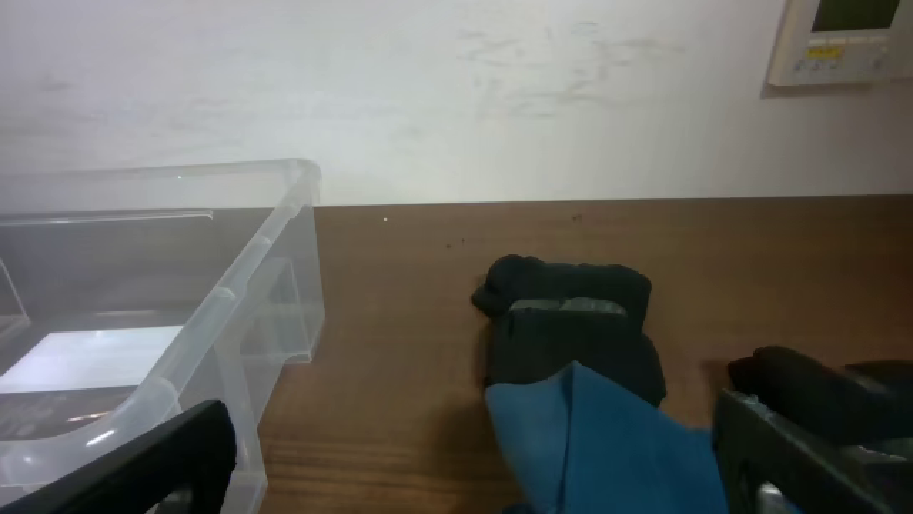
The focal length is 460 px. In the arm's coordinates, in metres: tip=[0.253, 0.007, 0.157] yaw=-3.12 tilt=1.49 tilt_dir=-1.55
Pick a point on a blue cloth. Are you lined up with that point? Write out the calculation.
Blue cloth: at (601, 454)
Where the gripper would land if lowered straight down: below the image
Error right in the image: about 0.060 m
Error up in the image: about 0.067 m
Image right, in the arm's axes = (cos(yaw), sin(yaw)) = (cos(-3.12), sin(-3.12)) = (-1.000, -0.022)
Image up, in the arm's axes = (-sin(yaw), cos(yaw)) = (0.022, -1.000)
Move = error right * image right + error up * image up = 0.060 * (-1.000, -0.022) + 0.067 * (0.022, -1.000) = (-0.059, -0.068) m
Target = tip + move = (0.253, 0.007) + (-0.059, -0.068) = (0.194, -0.061) m
Distance to move = sqrt((-0.059)^2 + (-0.068)^2) = 0.090 m
Lined up (within 0.02 m)? 0.090 >= 0.02, so no
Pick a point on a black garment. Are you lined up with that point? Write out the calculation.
Black garment: at (853, 413)
Where the gripper would land if lowered straight down: below the image
Error right in the image: about 0.203 m
Error up in the image: about 0.103 m
Image right, in the arm's axes = (cos(yaw), sin(yaw)) = (cos(-3.12), sin(-3.12)) = (-1.000, -0.022)
Image up, in the arm's axes = (-sin(yaw), cos(yaw)) = (0.022, -1.000)
Move = error right * image right + error up * image up = 0.203 * (-1.000, -0.022) + 0.103 * (0.022, -1.000) = (-0.201, -0.107) m
Target = tip + move = (0.253, 0.007) + (-0.201, -0.107) = (0.052, -0.100) m
Distance to move = sqrt((-0.201)^2 + (-0.107)^2) = 0.228 m
Lined up (within 0.02 m)? 0.228 >= 0.02, so no
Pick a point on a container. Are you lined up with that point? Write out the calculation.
Container: at (163, 293)
Where the gripper would land if lowered straight down: below the image
Error right in the image: about -0.281 m
Error up in the image: about 0.295 m
Image right, in the arm's axes = (cos(yaw), sin(yaw)) = (cos(-3.12), sin(-3.12)) = (-1.000, -0.022)
Image up, in the arm's axes = (-sin(yaw), cos(yaw)) = (0.022, -1.000)
Move = error right * image right + error up * image up = -0.281 * (-1.000, -0.022) + 0.295 * (0.022, -1.000) = (0.287, -0.289) m
Target = tip + move = (0.253, 0.007) + (0.287, -0.289) = (0.540, -0.282) m
Distance to move = sqrt(0.287^2 + (-0.289)^2) = 0.407 m
Lined up (within 0.02 m)? 0.407 >= 0.02, so no
